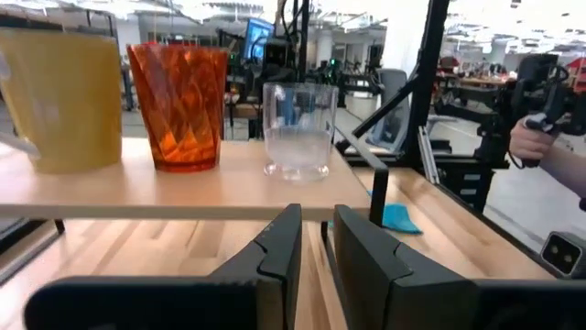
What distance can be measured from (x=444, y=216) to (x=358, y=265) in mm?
539

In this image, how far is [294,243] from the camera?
0.07 meters

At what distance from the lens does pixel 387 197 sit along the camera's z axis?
0.61 meters

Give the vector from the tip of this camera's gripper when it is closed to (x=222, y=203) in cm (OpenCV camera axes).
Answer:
(-6.5, 0.8, 11.4)

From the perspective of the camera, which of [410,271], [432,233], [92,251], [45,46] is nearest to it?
[410,271]

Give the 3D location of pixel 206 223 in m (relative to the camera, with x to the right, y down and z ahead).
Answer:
(-0.143, 0.090, 0.478)

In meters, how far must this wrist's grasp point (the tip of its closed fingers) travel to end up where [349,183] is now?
0.17

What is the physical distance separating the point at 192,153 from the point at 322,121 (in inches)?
4.92

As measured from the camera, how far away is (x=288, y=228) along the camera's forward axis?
82 mm

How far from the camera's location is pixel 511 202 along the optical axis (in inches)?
92.04

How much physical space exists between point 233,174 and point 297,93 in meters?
0.10

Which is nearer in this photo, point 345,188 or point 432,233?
point 345,188

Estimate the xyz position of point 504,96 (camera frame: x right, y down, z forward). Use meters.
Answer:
(0.554, -0.188, 0.779)

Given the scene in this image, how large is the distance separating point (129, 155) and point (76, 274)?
16.5 cm

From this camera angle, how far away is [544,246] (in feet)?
1.36

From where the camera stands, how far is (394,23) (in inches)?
138.56

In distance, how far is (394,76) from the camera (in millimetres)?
2297

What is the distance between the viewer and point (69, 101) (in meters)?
0.25

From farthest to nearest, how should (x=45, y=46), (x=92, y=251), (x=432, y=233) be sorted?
1. (x=432, y=233)
2. (x=92, y=251)
3. (x=45, y=46)

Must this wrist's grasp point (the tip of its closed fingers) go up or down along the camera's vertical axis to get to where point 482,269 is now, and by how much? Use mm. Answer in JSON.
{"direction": "down", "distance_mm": 120}

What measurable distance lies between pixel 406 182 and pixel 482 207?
314mm

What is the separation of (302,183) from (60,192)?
19.4 cm

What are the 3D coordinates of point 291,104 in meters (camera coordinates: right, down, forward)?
(-0.003, -0.054, 0.257)

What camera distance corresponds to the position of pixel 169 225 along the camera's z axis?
1.518ft

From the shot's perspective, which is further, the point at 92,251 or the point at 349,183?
the point at 92,251

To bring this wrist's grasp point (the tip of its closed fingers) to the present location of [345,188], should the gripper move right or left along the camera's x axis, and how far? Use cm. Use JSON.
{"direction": "right", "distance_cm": 3.5}

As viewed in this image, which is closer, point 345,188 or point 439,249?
point 345,188
